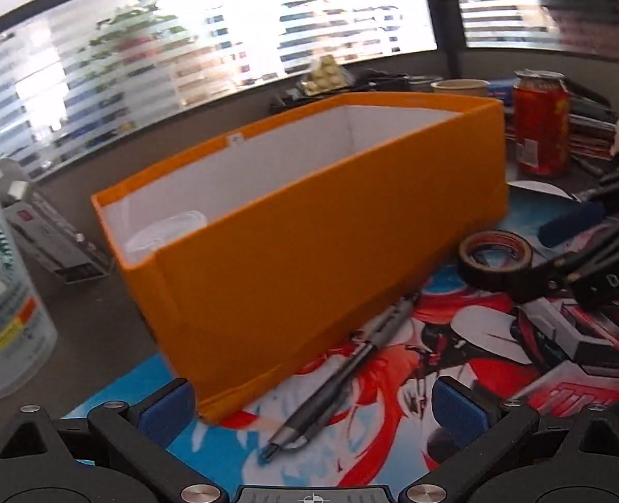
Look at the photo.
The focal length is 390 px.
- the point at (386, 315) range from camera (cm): 23
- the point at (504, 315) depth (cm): 21
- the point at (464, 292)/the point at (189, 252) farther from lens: point at (464, 292)
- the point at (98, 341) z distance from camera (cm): 29
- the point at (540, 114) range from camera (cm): 33
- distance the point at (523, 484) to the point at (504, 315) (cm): 18
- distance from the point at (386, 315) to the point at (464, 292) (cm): 6
